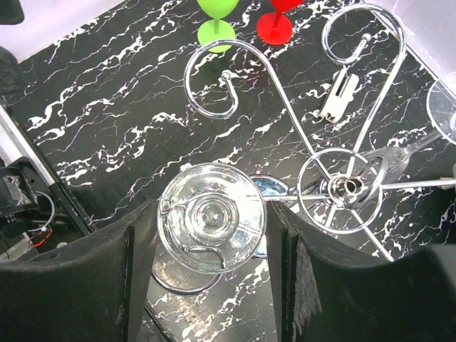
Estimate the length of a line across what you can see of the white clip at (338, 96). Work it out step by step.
True size ~ 10.1 cm
Endpoints: (326, 119), (350, 74)
Apparent size = sqrt((350 - 326)**2 + (119 - 74)**2) = 51 px
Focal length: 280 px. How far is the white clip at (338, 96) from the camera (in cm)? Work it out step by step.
Depth = focal length * true size / apparent size = 280 * 10.1 / 51 = 55.5 cm
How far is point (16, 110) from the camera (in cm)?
50.5
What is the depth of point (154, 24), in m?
0.554
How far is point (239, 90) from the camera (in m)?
0.538
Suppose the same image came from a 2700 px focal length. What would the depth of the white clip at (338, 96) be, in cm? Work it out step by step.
Depth = focal length * true size / apparent size = 2700 * 10.1 / 51 = 534.7 cm
